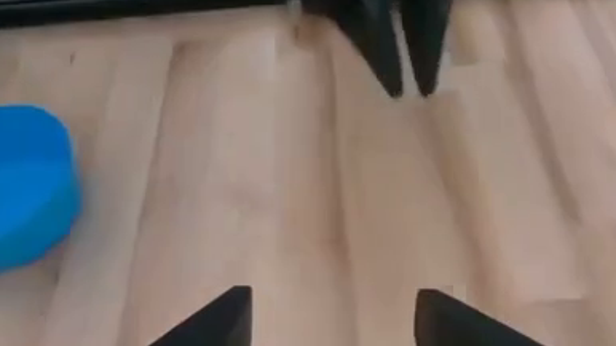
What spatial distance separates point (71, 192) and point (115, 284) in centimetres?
7.0

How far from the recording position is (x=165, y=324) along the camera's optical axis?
0.972 feet

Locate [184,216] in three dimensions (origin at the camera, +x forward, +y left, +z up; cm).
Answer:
(34.7, 8.4, -2.9)

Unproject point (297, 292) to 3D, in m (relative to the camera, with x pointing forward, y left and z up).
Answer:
(0.305, 0.006, -0.072)

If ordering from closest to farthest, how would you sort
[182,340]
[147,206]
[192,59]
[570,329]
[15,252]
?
[182,340], [570,329], [15,252], [147,206], [192,59]

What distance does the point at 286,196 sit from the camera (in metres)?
0.352

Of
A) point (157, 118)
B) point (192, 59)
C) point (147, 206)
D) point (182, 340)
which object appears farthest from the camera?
point (192, 59)

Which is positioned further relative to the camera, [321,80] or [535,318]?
[321,80]

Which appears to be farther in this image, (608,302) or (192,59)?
(192,59)

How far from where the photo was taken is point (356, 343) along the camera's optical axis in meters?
0.283

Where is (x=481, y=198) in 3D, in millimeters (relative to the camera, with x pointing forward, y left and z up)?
(341, -113, -17)

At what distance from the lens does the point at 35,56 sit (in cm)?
47.4

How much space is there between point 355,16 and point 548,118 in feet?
0.593

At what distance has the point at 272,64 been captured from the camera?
443mm

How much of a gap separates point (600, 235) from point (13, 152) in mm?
400

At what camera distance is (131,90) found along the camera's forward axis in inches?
17.08

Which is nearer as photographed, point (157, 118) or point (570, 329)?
point (570, 329)

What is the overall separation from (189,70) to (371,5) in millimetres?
218

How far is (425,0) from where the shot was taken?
28.7 cm

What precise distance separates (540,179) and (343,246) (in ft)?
0.462

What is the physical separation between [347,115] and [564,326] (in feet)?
0.676

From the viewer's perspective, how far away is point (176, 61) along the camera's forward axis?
455mm

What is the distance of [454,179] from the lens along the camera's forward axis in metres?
0.353
